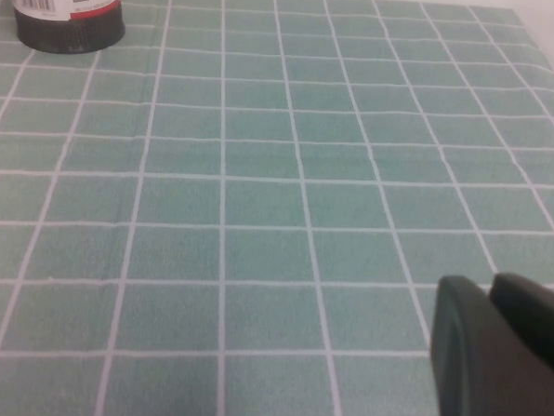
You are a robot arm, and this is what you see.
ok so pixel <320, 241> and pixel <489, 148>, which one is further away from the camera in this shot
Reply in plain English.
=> That's pixel <489, 148>.
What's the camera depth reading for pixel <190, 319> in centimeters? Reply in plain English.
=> 23.1 cm.
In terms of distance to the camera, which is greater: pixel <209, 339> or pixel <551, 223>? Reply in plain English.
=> Pixel <551, 223>, by depth.
